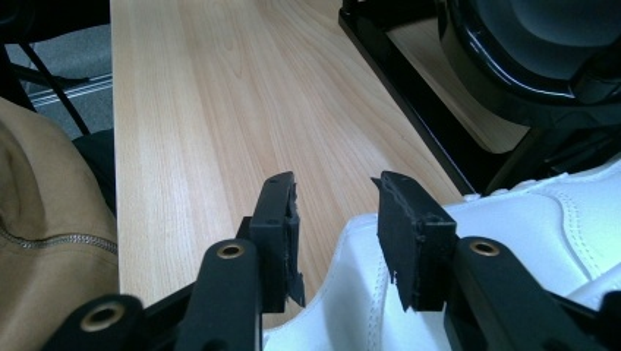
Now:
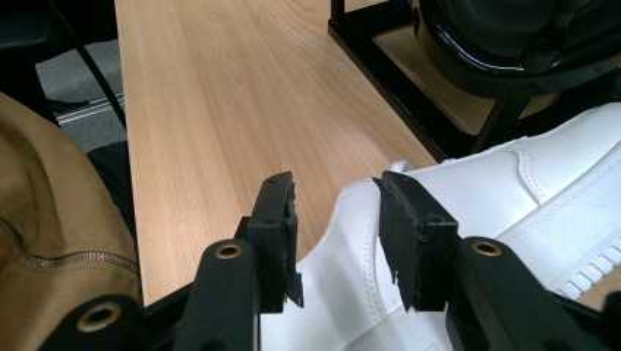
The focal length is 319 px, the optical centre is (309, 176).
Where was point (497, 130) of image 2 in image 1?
[529, 158]
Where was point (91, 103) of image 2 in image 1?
[91, 80]
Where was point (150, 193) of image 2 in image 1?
[134, 201]
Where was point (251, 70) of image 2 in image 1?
[252, 64]
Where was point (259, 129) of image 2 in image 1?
[258, 132]
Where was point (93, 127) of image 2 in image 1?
[93, 106]
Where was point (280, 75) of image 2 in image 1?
[283, 70]
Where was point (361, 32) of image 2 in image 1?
[375, 26]
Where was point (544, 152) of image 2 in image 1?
[593, 203]
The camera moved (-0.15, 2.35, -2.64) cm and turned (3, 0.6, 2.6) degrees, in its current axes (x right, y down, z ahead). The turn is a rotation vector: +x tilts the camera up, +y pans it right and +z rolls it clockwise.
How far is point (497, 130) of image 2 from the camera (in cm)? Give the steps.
Same point in image 1: (529, 158)
Lens distortion: small
With the camera's turn undone = (529, 158) rotated by (-3, -0.6, -2.6) degrees = (523, 165)
Shift in y = 165 - 130 = 35 px
Pixels from centre = 165 - 176 = -11 px
Depth = (focal length · move down - pixels from centre · move ahead) / shift = (319 · 2.35 - (-11) · (-2.64)) / 35 = (749.65 - 29.04) / 35 = 720.61 / 35 = 20.6 cm
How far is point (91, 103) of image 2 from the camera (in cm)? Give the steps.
Same point in image 1: (91, 80)
Lens distortion: small
With the camera's turn undone = (91, 80) rotated by (-3, -0.6, -2.6) degrees = (85, 107)
Shift in x = 85 - 91 = -6 px, too small to triangulate
Estimated depth ≈ 140.1 cm
